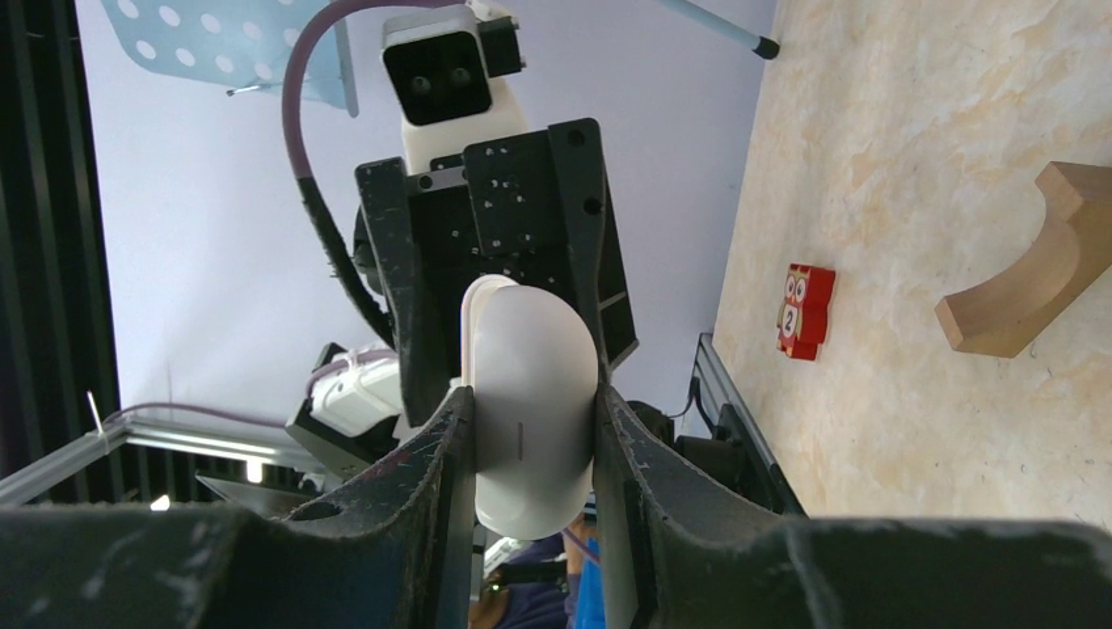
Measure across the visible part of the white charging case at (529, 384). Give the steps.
Real size ≈ 6.0 cm
Edge pixels: (529, 287), (529, 539)
Size in the image = 539 − 287 = 252 px
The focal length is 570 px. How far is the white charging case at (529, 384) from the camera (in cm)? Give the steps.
Distance = focal length × real size ÷ size in the image = 570 × 6.0 ÷ 252 = 13.6 cm
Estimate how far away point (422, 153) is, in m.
0.265
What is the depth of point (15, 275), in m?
1.600
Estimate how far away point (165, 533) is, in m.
0.033
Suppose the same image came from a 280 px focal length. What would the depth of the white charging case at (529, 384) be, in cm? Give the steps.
Distance = focal length × real size ÷ size in the image = 280 × 6.0 ÷ 252 = 6.7 cm
